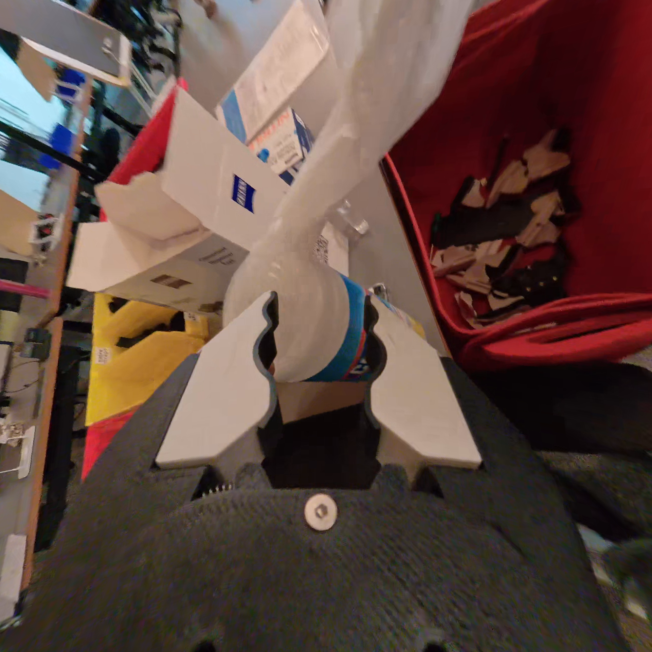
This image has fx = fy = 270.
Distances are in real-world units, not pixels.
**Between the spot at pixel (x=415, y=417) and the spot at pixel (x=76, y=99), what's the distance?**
134.3 inches

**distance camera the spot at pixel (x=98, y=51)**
34.2 inches

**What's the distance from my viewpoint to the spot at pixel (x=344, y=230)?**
16.1 inches

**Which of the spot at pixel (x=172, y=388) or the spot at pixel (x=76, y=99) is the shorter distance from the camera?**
the spot at pixel (x=172, y=388)

